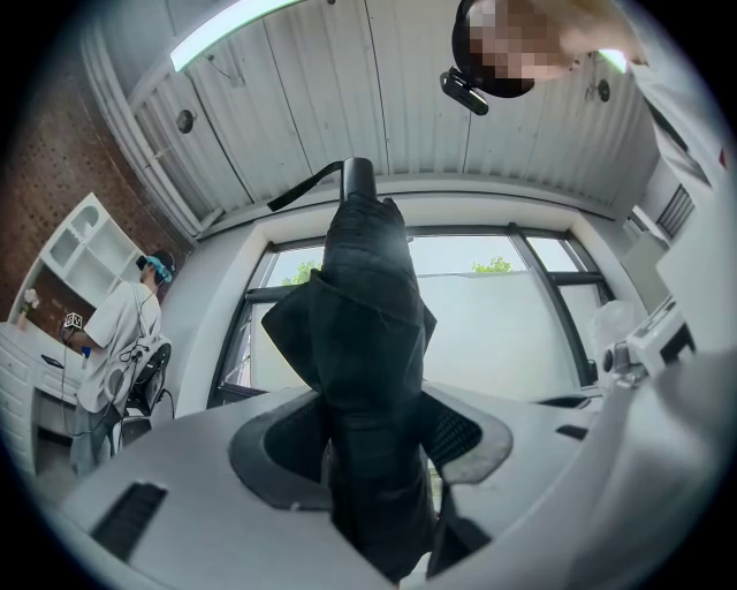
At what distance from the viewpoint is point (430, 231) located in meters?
1.555

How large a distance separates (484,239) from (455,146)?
35.46 inches

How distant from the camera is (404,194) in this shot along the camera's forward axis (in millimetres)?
1391

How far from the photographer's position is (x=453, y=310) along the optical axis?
1.141 m

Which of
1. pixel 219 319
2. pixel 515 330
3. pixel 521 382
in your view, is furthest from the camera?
pixel 219 319

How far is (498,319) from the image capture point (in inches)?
40.96

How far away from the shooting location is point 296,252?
1807 millimetres

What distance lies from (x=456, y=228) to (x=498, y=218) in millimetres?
446

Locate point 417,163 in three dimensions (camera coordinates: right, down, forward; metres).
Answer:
(0.428, -1.198, 1.323)

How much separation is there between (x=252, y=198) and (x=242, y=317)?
1.308 m

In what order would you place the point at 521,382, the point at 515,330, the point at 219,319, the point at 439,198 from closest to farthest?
the point at 521,382 < the point at 515,330 < the point at 219,319 < the point at 439,198

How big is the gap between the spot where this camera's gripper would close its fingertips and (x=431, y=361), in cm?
103.1

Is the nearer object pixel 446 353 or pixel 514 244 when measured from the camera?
pixel 446 353

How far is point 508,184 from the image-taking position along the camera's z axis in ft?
3.879

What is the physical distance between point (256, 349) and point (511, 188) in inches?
107.64

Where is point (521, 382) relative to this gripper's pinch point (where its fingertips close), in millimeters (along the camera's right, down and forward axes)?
(927, 488, 696)

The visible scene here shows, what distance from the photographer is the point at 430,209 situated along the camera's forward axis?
141.3 cm

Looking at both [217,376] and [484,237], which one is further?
[484,237]

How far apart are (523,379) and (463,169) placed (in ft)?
5.853

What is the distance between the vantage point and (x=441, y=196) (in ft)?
4.344

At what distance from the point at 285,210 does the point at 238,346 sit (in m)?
1.345

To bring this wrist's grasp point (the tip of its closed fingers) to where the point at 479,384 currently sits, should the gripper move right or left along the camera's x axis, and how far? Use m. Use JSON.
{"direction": "right", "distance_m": 0.647}

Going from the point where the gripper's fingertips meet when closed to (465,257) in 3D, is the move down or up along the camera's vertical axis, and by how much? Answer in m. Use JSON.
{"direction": "up", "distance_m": 0.384}

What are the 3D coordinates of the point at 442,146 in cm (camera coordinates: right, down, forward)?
(63.0, -128.9, 117.2)

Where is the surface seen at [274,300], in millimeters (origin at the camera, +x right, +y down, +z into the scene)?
(-801, 44, 1347)

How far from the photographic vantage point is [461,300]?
117.0 cm
